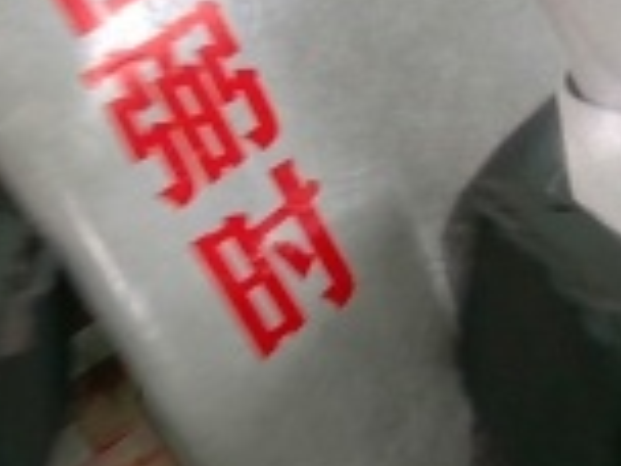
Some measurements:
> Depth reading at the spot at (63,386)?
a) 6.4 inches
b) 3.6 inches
b
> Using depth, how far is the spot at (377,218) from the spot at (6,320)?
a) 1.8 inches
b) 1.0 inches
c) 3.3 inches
a
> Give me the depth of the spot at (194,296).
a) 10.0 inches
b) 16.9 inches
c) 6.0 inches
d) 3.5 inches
d
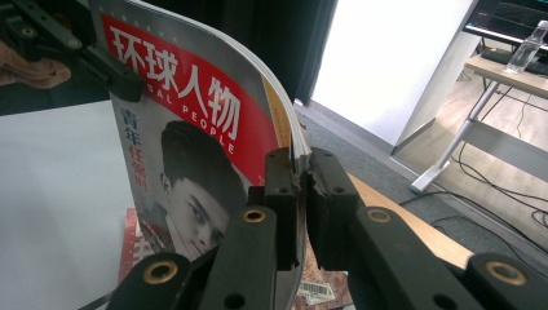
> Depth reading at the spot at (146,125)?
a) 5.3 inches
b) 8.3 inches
b
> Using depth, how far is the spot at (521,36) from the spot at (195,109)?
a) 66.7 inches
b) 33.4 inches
a
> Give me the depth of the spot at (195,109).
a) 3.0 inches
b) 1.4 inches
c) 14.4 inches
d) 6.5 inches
d
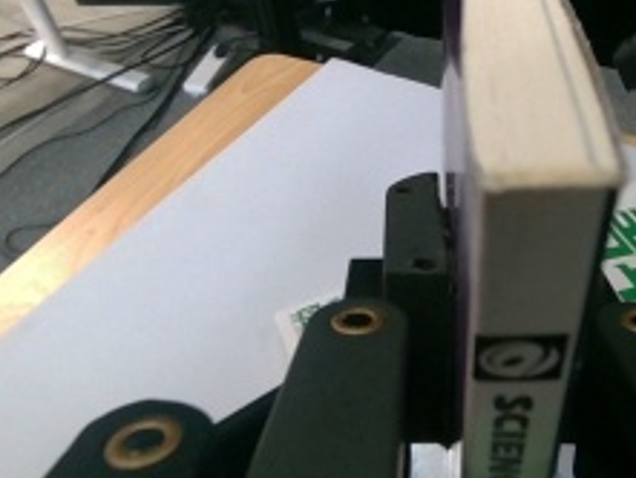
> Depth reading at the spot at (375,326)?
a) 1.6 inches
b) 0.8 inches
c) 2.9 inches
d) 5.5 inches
c
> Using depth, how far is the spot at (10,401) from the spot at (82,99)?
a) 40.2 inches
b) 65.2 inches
b
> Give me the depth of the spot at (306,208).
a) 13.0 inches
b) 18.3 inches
b
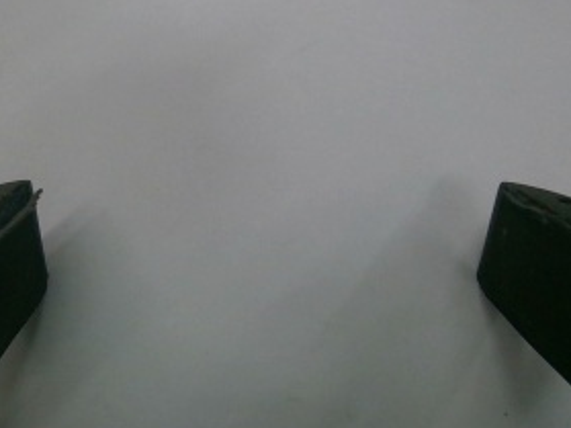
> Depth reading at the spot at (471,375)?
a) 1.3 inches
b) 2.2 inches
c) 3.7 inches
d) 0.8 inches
c
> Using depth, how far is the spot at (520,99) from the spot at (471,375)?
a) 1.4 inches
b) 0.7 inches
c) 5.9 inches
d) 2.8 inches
d
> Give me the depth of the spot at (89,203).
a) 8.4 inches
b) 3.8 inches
b
